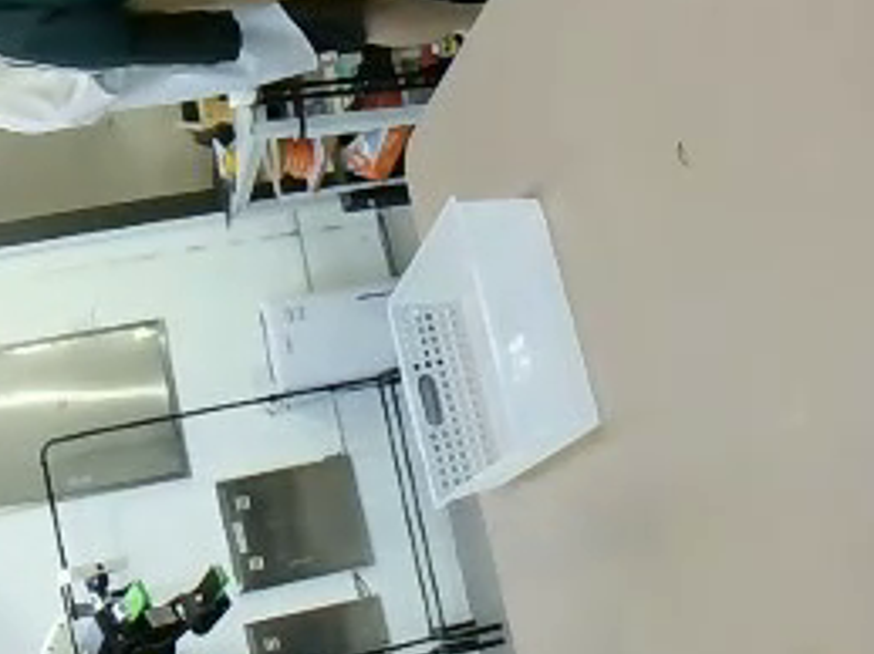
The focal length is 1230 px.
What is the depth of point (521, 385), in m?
1.050
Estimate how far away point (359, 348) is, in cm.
427.9
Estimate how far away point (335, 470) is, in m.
4.304
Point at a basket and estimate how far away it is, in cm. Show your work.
Location: (494, 345)
Edge pixels: (449, 207), (520, 474)
Apparent size = √((520 - 449)² + (474 - 207)²) = 276 px
True size ≈ 24.3 cm
Depth = focal length × true size / apparent size = 1230 × 24.3 / 276 = 108.3 cm
